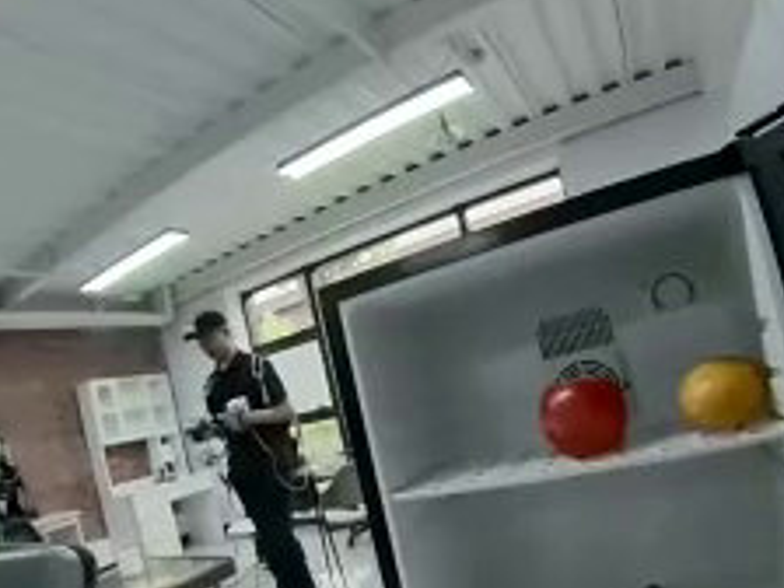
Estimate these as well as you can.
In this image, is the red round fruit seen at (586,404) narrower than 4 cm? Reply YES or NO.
NO

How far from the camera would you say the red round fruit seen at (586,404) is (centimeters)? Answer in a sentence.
The distance from the camera to the red round fruit seen at (586,404) is 43.3 cm.

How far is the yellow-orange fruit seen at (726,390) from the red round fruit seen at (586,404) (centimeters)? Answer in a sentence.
Between the yellow-orange fruit seen at (726,390) and the red round fruit seen at (586,404), the distance is 11.6 cm.

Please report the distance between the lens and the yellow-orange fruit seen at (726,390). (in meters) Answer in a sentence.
From the lens, the yellow-orange fruit seen at (726,390) is about 0.374 m away.

